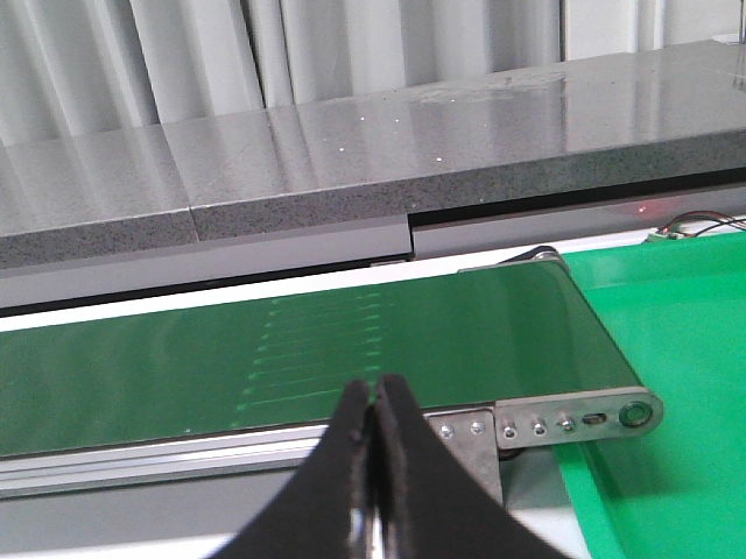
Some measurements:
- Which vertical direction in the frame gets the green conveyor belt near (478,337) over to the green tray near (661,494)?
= down
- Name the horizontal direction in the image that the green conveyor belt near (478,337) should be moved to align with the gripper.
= left
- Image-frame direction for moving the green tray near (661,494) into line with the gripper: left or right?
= left
